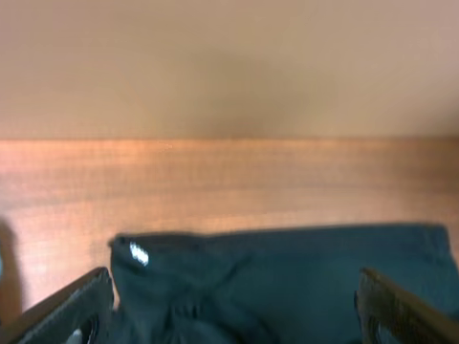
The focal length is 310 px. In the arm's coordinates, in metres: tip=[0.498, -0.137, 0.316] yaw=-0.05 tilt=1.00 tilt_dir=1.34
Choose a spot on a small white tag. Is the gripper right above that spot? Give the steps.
Small white tag: pixel (139, 254)
Going straight down, the gripper lands at: (162, 329)
Offset right in the picture ≈ -0.038 m
Offset up in the picture ≈ 0.082 m
Picture right, in the arm's axes = (cos(yaw), sin(yaw)) = (cos(-0.05), sin(-0.05)) = (0.999, -0.050)
Picture up, in the arm's axes = (-sin(yaw), cos(yaw)) = (0.050, 0.999)
Move = offset right × picture right + offset up × picture up = -0.038 × (0.999, -0.050) + 0.082 × (0.050, 0.999) = (-0.034, 0.084) m
Goal = tip + move = (0.498, -0.137) + (-0.034, 0.084) = (0.464, -0.053) m
Length of the move = √((-0.034)² + 0.084²) = 0.091 m
Lined up (within 0.02 m)? 0.091 ≥ 0.02, so no
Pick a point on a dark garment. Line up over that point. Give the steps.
Dark garment: pixel (250, 288)
Going straight down, the gripper lands at: (162, 329)
Offset right in the picture ≈ 0.111 m
Offset up in the picture ≈ 0.054 m
Picture right, in the arm's axes = (cos(yaw), sin(yaw)) = (cos(-0.05), sin(-0.05)) = (0.999, -0.050)
Picture up, in the arm's axes = (-sin(yaw), cos(yaw)) = (0.050, 0.999)
Move = offset right × picture right + offset up × picture up = 0.111 × (0.999, -0.050) + 0.054 × (0.050, 0.999) = (0.114, 0.048) m
Goal = tip + move = (0.498, -0.137) + (0.114, 0.048) = (0.612, -0.089) m
Length of the move = √(0.114² + 0.048²) = 0.124 m
Lined up before the move (within 0.02 m)? 0.124 ≥ 0.02, so no
